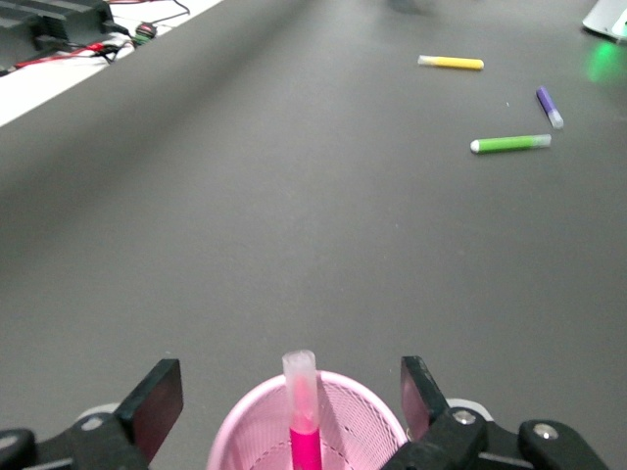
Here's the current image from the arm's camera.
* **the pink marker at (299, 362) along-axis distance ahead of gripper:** 4 cm
